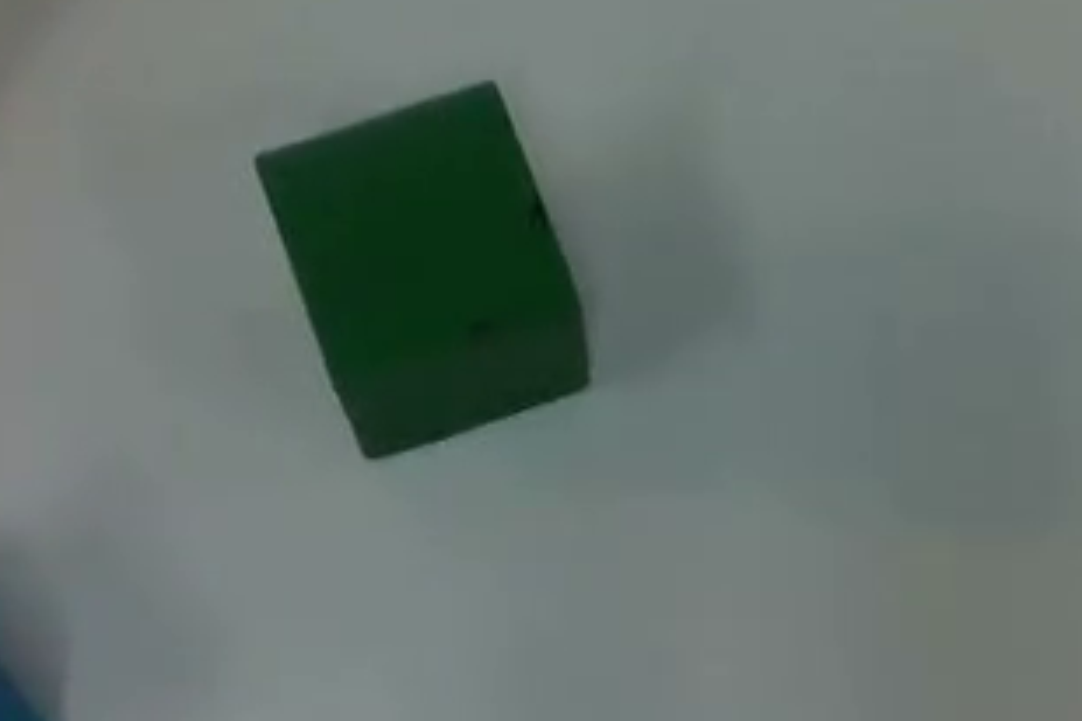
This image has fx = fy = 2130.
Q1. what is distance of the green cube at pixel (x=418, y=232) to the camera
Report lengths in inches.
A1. 15.7 inches.

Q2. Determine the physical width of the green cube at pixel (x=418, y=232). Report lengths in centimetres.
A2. The green cube at pixel (x=418, y=232): about 4.7 centimetres.

